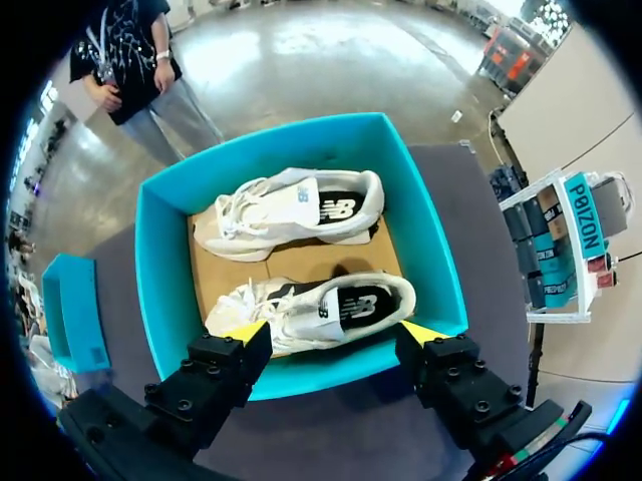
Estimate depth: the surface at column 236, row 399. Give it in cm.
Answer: 6.5 cm, roughly.
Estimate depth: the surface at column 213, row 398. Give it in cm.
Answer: 4.9 cm, roughly.
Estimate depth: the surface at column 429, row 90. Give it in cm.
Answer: 157.4 cm, roughly.
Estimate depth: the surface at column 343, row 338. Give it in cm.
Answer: 20.7 cm, roughly.
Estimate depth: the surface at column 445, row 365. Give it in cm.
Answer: 7.1 cm, roughly.
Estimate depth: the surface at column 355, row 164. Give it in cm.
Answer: 33.7 cm, roughly.
